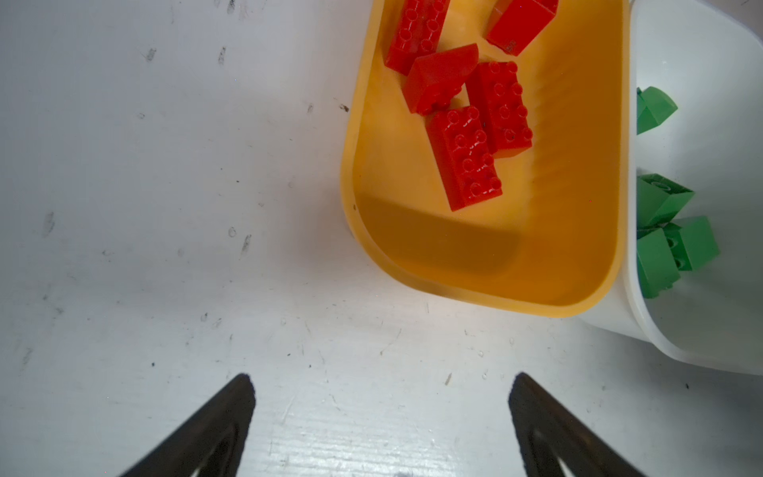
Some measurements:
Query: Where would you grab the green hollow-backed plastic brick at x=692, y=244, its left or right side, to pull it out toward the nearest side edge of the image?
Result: right
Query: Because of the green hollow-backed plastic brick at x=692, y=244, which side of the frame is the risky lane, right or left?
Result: right
